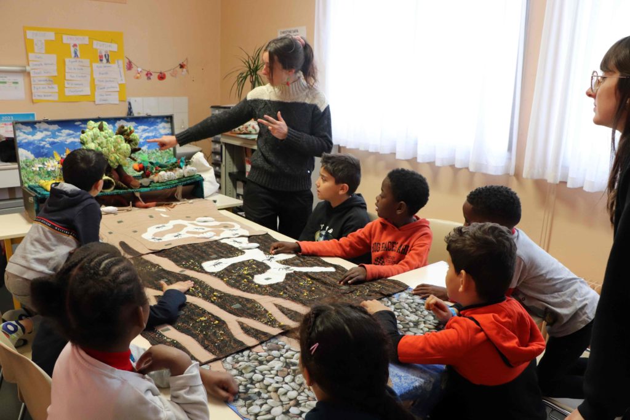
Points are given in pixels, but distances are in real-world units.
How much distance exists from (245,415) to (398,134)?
2.54m

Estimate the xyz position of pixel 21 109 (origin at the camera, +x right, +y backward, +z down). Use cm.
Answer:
(-236, -402, -81)

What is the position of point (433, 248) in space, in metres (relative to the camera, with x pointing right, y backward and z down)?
(0.54, -2.29, 0.18)

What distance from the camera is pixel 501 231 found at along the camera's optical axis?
1317 millimetres

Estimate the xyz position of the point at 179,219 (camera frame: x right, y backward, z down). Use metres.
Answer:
(-0.69, -2.55, 0.05)

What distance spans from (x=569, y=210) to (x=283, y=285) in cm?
173

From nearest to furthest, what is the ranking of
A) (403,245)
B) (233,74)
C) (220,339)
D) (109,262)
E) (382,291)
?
(109,262) < (220,339) < (382,291) < (403,245) < (233,74)

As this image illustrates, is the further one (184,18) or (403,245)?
(184,18)

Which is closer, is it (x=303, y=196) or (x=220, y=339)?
(x=220, y=339)

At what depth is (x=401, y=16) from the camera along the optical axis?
128 inches

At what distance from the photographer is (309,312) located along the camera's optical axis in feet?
3.37

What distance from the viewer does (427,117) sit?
314cm

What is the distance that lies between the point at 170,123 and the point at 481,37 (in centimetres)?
192

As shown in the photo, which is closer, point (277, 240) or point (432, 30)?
point (277, 240)

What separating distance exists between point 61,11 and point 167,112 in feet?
3.89

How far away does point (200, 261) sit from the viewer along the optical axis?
1981mm

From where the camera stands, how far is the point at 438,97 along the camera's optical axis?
308cm

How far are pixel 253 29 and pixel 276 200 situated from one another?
8.71ft

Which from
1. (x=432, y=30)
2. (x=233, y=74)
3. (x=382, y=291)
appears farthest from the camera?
(x=233, y=74)

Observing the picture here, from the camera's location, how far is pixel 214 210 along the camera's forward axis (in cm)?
274

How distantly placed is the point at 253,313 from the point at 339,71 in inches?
102

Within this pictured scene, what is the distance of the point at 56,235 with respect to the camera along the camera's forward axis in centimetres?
177

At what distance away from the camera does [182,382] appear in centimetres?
106
